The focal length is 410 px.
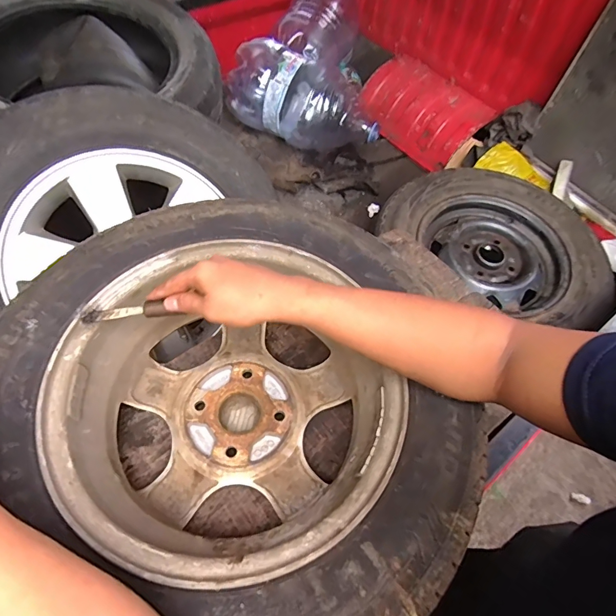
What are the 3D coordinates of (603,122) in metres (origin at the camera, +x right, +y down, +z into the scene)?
(0.708, -0.443, 0.982)

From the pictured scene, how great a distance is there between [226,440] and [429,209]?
30.53 inches

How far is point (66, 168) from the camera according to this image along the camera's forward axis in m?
0.610

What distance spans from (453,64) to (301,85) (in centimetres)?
48.5

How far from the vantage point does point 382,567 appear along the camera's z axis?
1.062 feet

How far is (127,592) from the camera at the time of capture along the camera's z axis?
28.0cm

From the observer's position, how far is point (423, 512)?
34.6 cm

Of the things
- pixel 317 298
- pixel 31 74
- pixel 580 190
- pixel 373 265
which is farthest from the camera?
pixel 580 190

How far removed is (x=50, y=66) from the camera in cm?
92.6

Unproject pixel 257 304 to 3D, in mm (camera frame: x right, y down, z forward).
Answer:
(-47, -4, 378)

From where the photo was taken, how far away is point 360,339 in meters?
0.382

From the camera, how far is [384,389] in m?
0.429

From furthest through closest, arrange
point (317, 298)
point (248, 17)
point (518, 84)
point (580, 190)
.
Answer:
point (248, 17) → point (518, 84) → point (580, 190) → point (317, 298)

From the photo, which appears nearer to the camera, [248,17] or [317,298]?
[317,298]

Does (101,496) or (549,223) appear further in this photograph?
(549,223)

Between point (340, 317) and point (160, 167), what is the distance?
454 millimetres

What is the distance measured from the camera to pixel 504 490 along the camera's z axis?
1.292 m

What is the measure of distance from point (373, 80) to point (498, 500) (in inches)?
55.57

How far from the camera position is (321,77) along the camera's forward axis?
1.201m

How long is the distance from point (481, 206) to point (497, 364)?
0.784 metres

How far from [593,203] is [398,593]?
1170 mm

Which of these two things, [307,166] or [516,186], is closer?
[516,186]

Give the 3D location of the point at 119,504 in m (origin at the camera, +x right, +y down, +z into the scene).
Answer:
(-0.179, 0.186, 0.389)
